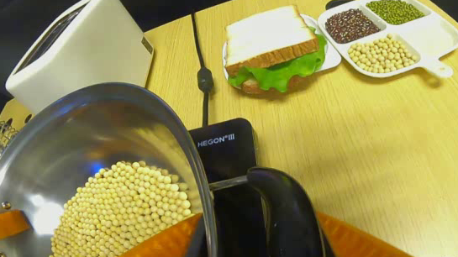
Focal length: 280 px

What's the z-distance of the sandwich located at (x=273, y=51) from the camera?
I'd estimate 25.2 centimetres.
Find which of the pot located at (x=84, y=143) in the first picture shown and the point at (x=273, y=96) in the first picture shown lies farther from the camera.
The point at (x=273, y=96) in the first picture shown is more distant.
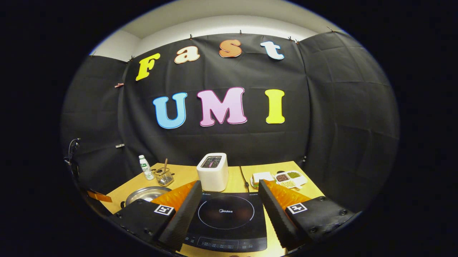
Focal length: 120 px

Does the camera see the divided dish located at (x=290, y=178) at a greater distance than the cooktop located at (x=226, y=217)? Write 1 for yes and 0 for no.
1
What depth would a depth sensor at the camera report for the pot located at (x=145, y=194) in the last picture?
Depth: 33.8 centimetres.
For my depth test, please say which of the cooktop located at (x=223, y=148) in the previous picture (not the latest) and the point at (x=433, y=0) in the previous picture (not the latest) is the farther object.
The point at (x=433, y=0) in the previous picture (not the latest) is farther.
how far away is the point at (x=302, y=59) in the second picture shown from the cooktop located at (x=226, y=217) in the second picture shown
The distance is about 136.1 centimetres.
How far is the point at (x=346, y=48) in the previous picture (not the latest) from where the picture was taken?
Depth: 26.1 centimetres.
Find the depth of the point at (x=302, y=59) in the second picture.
It's 69.3 centimetres away.
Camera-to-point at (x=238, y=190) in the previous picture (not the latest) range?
The depth is 17.4 centimetres.
